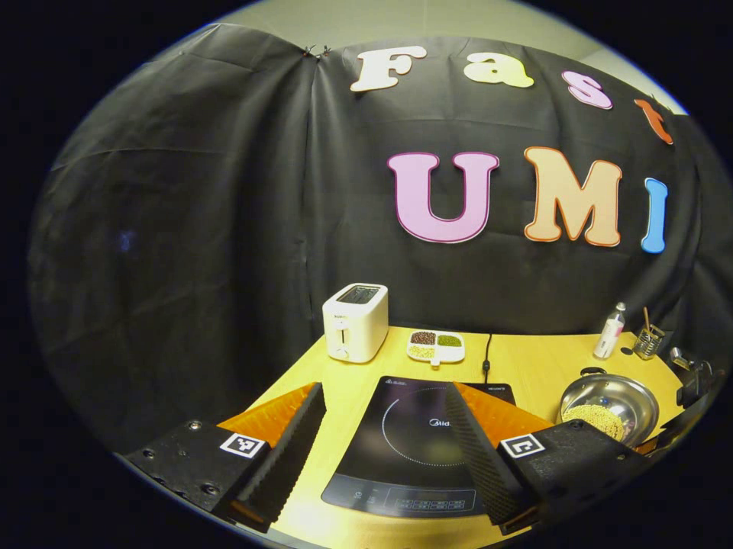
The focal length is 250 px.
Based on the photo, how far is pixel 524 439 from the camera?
0.057 metres

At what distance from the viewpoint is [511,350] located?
56.5 cm

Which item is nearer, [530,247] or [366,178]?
[530,247]

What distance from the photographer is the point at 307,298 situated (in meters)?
0.848

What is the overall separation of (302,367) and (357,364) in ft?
0.457

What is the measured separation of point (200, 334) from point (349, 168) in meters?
0.690

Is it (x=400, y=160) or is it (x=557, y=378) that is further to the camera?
(x=400, y=160)

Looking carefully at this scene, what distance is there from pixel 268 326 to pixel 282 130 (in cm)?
73.1

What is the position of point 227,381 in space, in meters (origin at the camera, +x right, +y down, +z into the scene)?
(-0.409, 0.343, 0.555)

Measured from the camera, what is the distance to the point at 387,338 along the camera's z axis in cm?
69.1

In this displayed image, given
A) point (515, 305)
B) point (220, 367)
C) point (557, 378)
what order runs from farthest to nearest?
1. point (515, 305)
2. point (220, 367)
3. point (557, 378)

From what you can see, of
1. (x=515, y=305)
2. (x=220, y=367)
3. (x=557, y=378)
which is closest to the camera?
(x=557, y=378)

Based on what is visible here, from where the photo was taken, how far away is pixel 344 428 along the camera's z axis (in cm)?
35.9

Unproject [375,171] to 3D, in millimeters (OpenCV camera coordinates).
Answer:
(22, -361, 689)

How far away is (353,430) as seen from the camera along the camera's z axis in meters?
0.355

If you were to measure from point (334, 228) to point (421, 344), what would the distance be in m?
0.482

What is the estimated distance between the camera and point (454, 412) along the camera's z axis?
0.113 meters

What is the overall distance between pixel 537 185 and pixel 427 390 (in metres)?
0.631

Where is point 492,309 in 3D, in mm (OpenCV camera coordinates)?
(375, 120, 655)

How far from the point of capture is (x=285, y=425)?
87 mm

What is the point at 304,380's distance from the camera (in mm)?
502

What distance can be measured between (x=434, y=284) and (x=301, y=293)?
1.488ft
